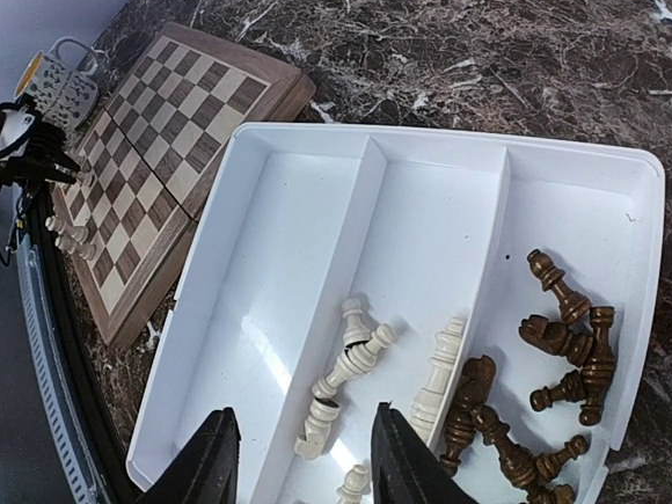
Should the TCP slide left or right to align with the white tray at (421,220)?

right

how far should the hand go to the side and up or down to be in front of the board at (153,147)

left by 5.7 inches, up by 0.0 inches

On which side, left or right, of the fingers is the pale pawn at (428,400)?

right

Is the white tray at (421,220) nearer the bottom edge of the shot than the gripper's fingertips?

no

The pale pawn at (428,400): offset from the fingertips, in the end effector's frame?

right by 2.4 inches, down by 2.7 inches, forward by 2.5 inches

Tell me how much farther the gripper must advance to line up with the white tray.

5.7 inches

